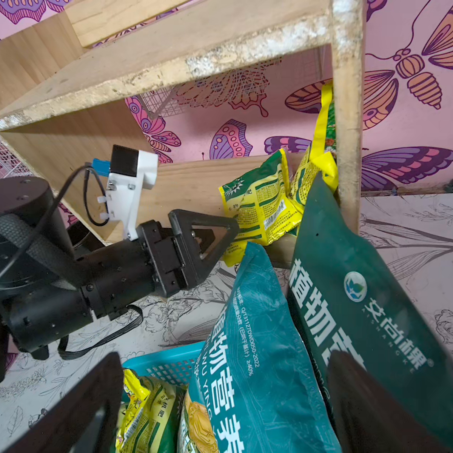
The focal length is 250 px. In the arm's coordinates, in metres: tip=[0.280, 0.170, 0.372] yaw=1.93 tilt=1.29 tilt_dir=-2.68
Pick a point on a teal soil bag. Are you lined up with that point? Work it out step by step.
Teal soil bag: at (355, 313)
Going straight down, the gripper lands at: (289, 434)
Offset right in the picture ≈ 0.061 m
Offset up in the picture ≈ 0.051 m
Picture right, in the arm's axes = (cos(yaw), sin(yaw)) = (cos(1.93), sin(1.93)) = (-0.352, 0.936)
Picture up, in the arm's axes = (-sin(yaw), cos(yaw)) = (-0.936, -0.352)
Move = offset right · picture right + offset up · picture up = 0.061 · (-0.352, 0.936) + 0.051 · (-0.936, -0.352) = (-0.069, 0.039) m
Target = tip + move = (0.280, 0.170) + (-0.069, 0.039) = (0.211, 0.209) m
Length of the move = √((-0.069)² + 0.039²) = 0.079 m
Lined up (within 0.02 m)? 0.079 ≥ 0.02, so no
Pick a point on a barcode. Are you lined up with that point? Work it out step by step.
Barcode: at (269, 221)
Going straight down, the gripper lands at: (289, 434)
Offset right in the picture ≈ 0.010 m, after correcting for the viewing angle (in raw pixels, the point is left of the landing spot)
Offset up in the picture ≈ 0.184 m
Picture right, in the arm's axes = (cos(yaw), sin(yaw)) = (cos(1.93), sin(1.93)) = (-0.352, 0.936)
Picture up, in the arm's axes = (-sin(yaw), cos(yaw)) = (-0.936, -0.352)
Move = offset right · picture right + offset up · picture up = 0.010 · (-0.352, 0.936) + 0.184 · (-0.936, -0.352) = (-0.176, -0.055) m
Target = tip + move = (0.280, 0.170) + (-0.176, -0.055) = (0.104, 0.115) m
Length of the move = √((-0.176)² + (-0.055)²) = 0.184 m
Lined up (within 0.02 m)? 0.184 ≥ 0.02, so no
